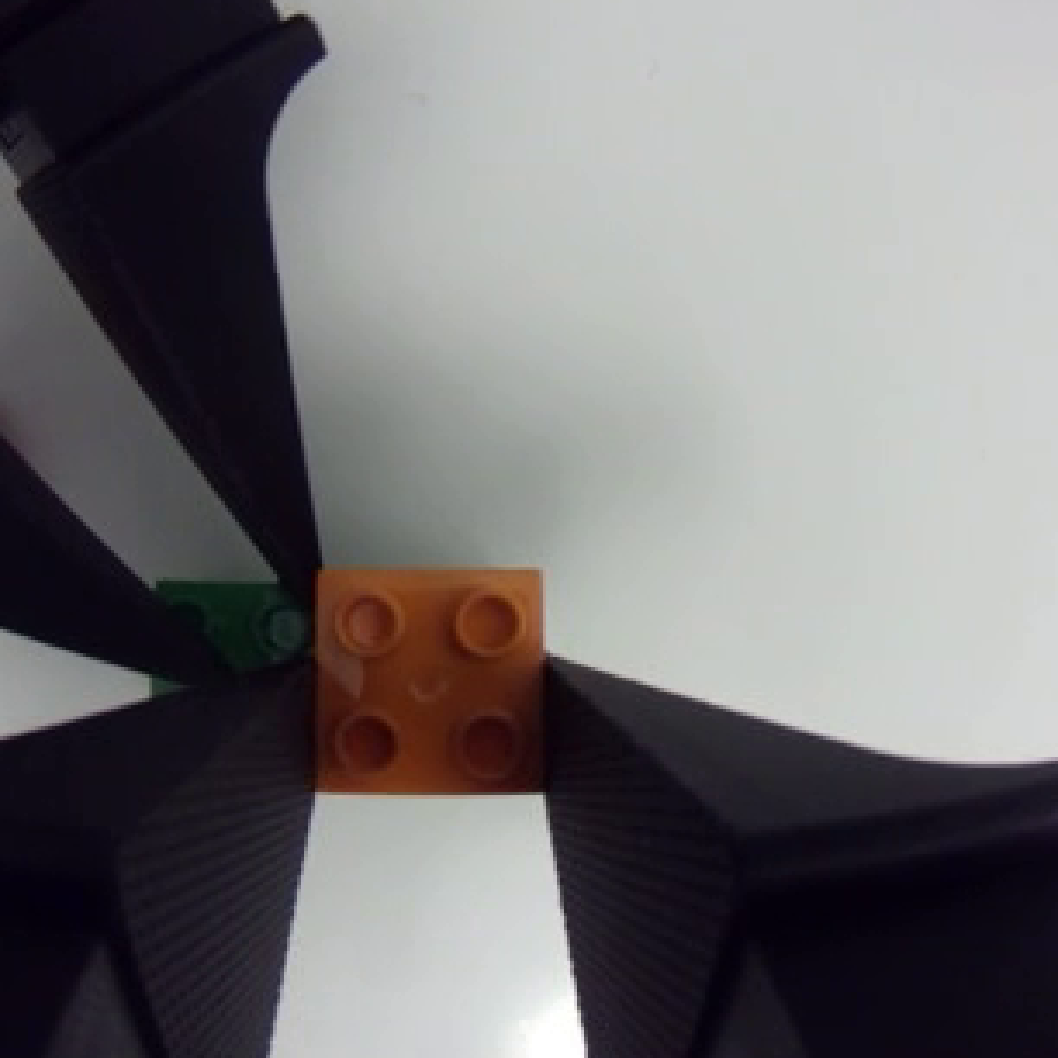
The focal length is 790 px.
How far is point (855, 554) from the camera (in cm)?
15.5
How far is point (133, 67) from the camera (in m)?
0.07
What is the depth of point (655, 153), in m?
0.18
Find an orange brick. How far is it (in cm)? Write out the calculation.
Location: (430, 679)
Edges: (430, 572), (430, 793)
Size in pixels = 793 − 572 = 221 px
Real size ≈ 3.1 cm
Depth = focal length × real size ÷ size in pixels = 790 × 3.1 ÷ 221 = 11.1 cm
